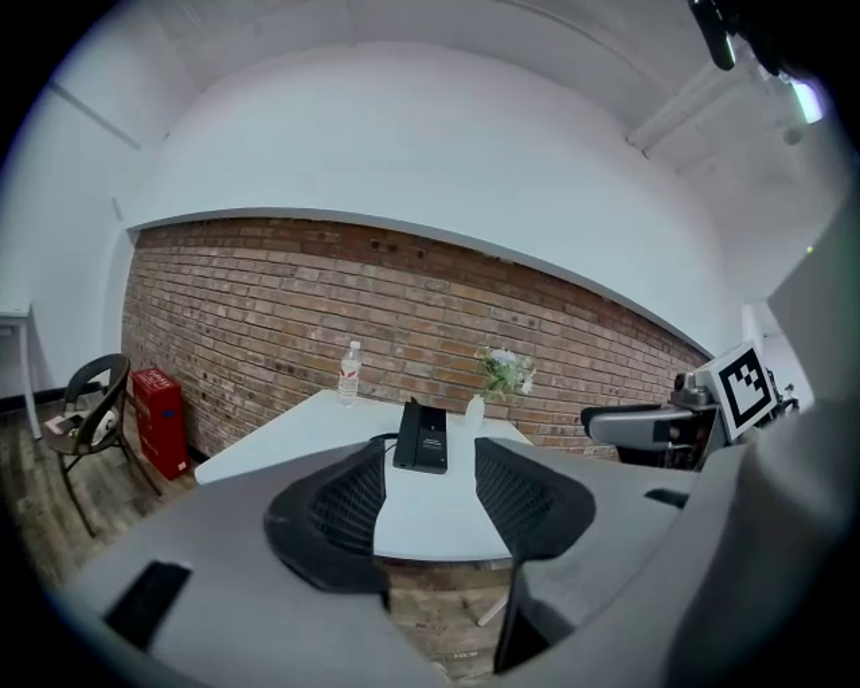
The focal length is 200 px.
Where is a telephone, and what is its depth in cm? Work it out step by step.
Position in the image: (425, 437)
Endpoints: (399, 432), (447, 441)
Apparent size = sqrt((447 - 399)**2 + (441 - 432)**2) = 49 px
True size ~ 11.8 cm
Depth = focal length * true size / apparent size = 200 * 11.8 / 49 = 48.2 cm
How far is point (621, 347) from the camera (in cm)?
89.7
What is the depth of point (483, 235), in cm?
67.8
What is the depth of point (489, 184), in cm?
67.4
